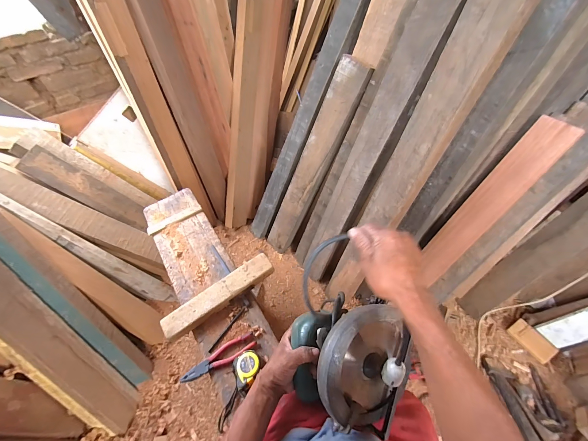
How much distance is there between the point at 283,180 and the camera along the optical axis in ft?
4.257

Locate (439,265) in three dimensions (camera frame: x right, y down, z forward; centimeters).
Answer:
(56.3, 17.3, 101.9)

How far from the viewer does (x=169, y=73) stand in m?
1.077

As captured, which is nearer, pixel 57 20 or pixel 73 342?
pixel 73 342

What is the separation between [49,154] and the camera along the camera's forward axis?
3.417ft

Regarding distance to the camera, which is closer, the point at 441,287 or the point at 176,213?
the point at 176,213

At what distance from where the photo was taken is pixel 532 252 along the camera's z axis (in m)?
1.057

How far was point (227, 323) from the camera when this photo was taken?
2.348 ft

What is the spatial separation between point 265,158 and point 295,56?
591 millimetres

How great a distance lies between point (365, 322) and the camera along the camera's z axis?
0.478 meters

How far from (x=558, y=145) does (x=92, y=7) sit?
1.445 meters

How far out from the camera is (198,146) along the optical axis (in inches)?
50.80

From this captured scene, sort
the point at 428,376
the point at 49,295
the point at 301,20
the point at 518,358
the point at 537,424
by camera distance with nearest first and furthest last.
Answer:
1. the point at 428,376
2. the point at 49,295
3. the point at 537,424
4. the point at 518,358
5. the point at 301,20

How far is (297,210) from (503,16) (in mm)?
942

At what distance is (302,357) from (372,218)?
616 millimetres

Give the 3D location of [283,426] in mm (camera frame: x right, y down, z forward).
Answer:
(-20, 376, 482)

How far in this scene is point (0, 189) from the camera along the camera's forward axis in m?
0.914

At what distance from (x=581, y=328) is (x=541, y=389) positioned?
12.47 inches

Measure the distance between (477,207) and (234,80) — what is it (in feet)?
4.003

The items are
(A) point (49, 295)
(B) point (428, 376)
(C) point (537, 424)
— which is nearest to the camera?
(B) point (428, 376)

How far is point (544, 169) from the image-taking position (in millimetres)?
766

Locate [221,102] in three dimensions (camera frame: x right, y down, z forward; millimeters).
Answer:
(-360, -581, 1301)

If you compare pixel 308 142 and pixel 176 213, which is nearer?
pixel 176 213
